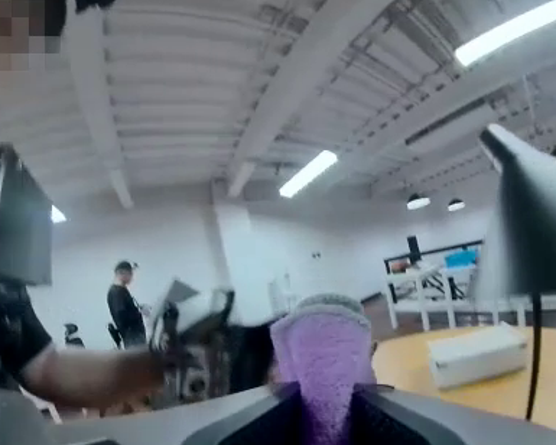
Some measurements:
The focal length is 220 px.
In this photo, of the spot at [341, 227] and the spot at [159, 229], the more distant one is the spot at [341, 227].
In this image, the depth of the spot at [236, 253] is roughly 3.53 m.
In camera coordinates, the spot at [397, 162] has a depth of 4.11 m.
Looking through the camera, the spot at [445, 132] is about 2.58 m away.
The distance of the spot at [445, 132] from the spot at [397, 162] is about 1.53 m.
